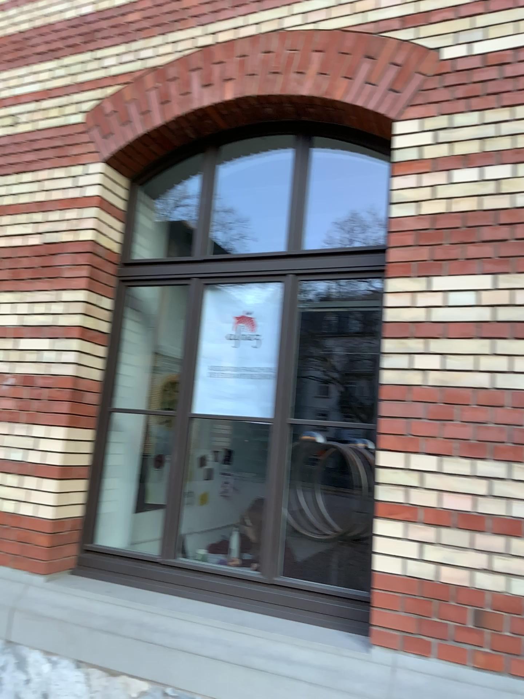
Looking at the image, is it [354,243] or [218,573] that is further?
[354,243]

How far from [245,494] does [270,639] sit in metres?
1.85

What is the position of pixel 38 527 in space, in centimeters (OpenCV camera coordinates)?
(-119, 99, 309)

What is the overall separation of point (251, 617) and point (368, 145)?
244cm

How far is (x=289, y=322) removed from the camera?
302 centimetres

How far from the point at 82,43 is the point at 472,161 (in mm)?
2565

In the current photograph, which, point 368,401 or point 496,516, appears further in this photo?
point 368,401

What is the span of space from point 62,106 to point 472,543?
3.34 m

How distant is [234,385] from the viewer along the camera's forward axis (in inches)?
125

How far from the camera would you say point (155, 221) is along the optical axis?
15.2ft

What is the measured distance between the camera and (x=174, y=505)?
3.07 m

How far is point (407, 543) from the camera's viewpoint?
2.38m

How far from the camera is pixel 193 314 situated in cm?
331

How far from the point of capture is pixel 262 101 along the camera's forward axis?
3.09m

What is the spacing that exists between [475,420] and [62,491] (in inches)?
86.6

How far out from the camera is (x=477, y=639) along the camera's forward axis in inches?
87.5

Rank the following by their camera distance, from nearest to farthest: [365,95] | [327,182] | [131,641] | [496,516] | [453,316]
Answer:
[496,516], [453,316], [131,641], [365,95], [327,182]

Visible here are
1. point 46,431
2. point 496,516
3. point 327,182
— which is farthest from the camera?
point 327,182

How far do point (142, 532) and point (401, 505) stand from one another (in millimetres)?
2225

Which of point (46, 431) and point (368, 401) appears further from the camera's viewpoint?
point (46, 431)

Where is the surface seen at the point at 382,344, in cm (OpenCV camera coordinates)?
(54, 1, 258)

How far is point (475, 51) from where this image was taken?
2.67 meters

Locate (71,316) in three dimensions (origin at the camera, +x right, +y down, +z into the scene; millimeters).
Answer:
(-1090, -144, 3320)
